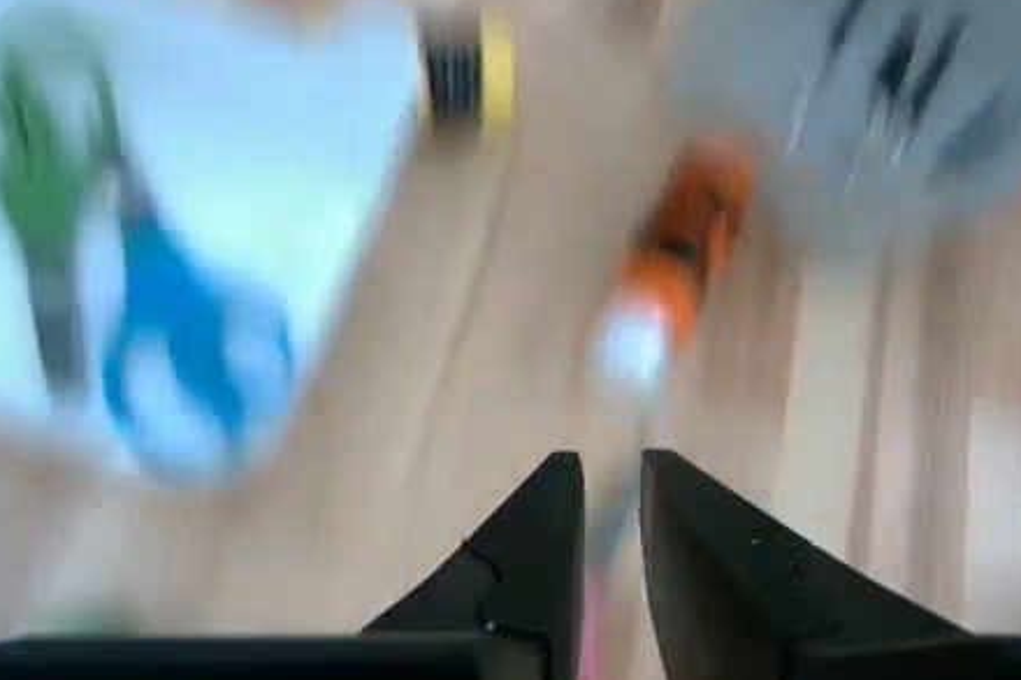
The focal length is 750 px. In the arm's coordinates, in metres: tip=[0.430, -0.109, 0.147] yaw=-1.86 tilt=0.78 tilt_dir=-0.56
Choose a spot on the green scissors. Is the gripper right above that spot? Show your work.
Green scissors: at (15, 96)
Spot straight below the gripper: (466, 592)
Error right in the image ≈ -0.162 m
Error up in the image ≈ 0.155 m
Image right, in the arm's axes = (cos(yaw), sin(yaw)) = (cos(-1.86), sin(-1.86)) = (-0.285, -0.958)
Image up, in the arm's axes = (-sin(yaw), cos(yaw)) = (0.958, -0.285)
Move = error right × image right + error up × image up = -0.162 × (-0.285, -0.958) + 0.155 × (0.958, -0.285) = (0.195, 0.111) m
New position = tip + move = (0.430, -0.109) + (0.195, 0.111) = (0.625, 0.002) m
Length of the move = √(0.195² + 0.111²) = 0.224 m
Lined up (within 0.02 m)? 0.224 ≥ 0.02, so no
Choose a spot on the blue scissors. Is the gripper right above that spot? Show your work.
Blue scissors: at (193, 314)
Spot straight below the gripper: (466, 592)
Error right in the image ≈ -0.093 m
Error up in the image ≈ 0.082 m
Image right, in the arm's axes = (cos(yaw), sin(yaw)) = (cos(-1.86), sin(-1.86)) = (-0.285, -0.958)
Image up, in the arm's axes = (-sin(yaw), cos(yaw)) = (0.958, -0.285)
Move = error right × image right + error up × image up = -0.093 × (-0.285, -0.958) + 0.082 × (0.958, -0.285) = (0.105, 0.066) m
New position = tip + move = (0.430, -0.109) + (0.105, 0.066) = (0.535, -0.043) m
Length of the move = √(0.105² + 0.066²) = 0.124 m
Lined up (within 0.02 m)? 0.124 ≥ 0.02, so no
